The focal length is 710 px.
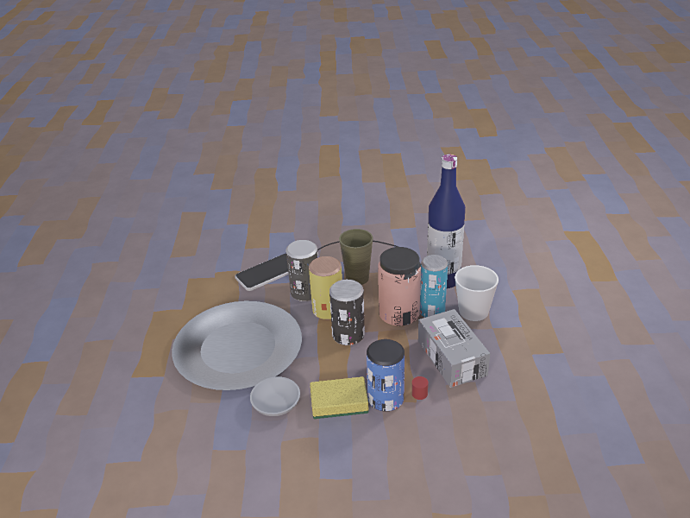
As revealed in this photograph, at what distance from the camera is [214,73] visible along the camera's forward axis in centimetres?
262.2

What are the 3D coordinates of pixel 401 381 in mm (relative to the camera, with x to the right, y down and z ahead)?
(99, 214, 1238)

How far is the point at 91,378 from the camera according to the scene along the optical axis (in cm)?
136.5

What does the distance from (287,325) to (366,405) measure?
0.277m

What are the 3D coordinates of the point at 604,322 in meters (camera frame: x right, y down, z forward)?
(0.527, 0.129, 1.436)

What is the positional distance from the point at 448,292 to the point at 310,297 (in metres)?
0.302

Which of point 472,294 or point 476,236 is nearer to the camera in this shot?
point 472,294

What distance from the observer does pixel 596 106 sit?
226.1 centimetres

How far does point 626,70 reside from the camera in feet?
8.173

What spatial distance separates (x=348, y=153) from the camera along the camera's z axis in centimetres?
207.2

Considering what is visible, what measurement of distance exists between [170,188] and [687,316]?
4.338 feet

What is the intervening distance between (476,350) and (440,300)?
0.536ft

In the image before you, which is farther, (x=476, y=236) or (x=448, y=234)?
(x=476, y=236)

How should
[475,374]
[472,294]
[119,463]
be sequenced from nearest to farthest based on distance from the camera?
1. [119,463]
2. [475,374]
3. [472,294]

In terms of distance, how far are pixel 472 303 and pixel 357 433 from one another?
37.0 cm

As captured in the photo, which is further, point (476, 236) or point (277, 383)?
point (476, 236)

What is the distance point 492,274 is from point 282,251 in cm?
51.1

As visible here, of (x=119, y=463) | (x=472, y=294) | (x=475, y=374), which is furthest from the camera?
(x=472, y=294)

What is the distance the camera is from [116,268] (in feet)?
5.432

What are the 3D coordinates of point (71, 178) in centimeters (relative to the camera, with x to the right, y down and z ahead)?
(-78.3, -23.0, 201.7)

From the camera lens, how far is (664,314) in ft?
4.749

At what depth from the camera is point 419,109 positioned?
2.299 m

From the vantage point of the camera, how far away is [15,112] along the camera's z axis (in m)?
2.407
